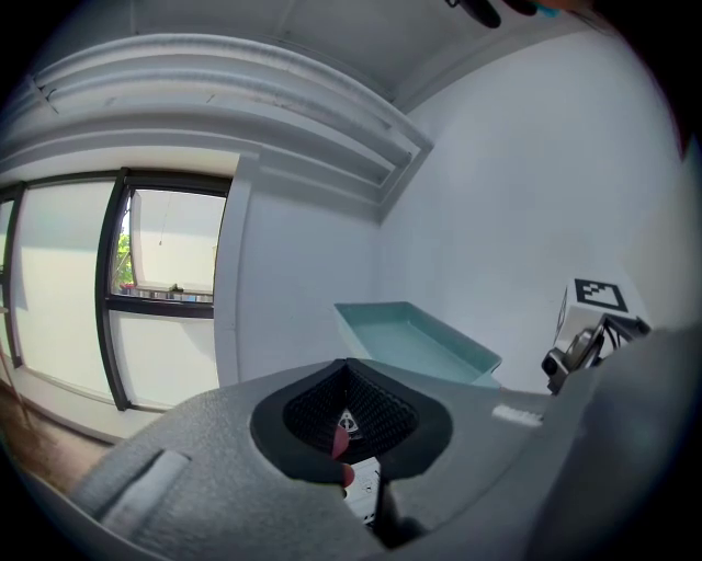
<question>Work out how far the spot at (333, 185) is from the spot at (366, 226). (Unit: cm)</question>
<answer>37.2 cm</answer>
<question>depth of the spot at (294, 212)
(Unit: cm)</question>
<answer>91.3 cm</answer>
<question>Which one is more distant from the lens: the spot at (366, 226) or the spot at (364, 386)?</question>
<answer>The spot at (366, 226)</answer>
